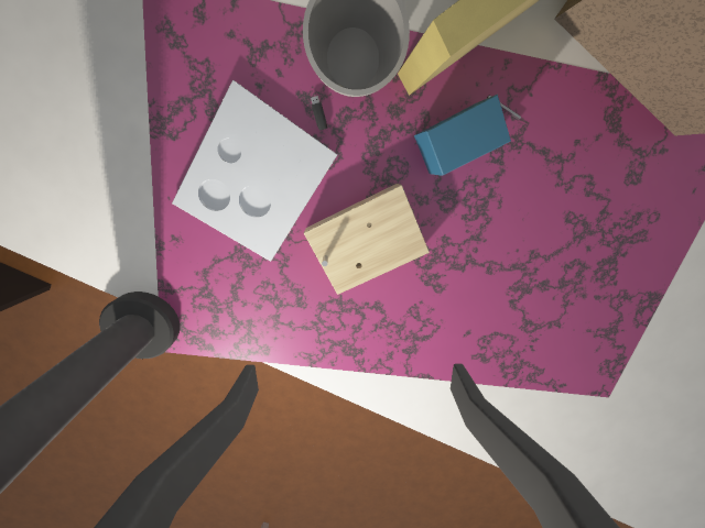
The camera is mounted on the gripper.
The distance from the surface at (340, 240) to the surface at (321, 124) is 126 mm.
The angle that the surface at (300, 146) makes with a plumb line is 90°.
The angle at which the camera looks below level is 71°.
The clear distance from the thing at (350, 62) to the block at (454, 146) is 56 mm.
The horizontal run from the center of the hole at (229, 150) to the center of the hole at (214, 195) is 53 mm.
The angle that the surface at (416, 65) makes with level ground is 90°.
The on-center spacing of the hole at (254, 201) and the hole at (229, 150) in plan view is 59 mm.
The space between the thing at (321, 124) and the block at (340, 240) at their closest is 88 mm.
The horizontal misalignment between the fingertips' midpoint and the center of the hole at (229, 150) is 171 mm.
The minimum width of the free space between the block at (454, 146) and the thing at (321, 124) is 97 mm.
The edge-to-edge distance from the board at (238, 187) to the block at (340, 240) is 14 mm.
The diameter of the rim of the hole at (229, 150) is 25 mm.
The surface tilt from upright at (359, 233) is 90°.
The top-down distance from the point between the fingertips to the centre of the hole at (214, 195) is 163 mm.
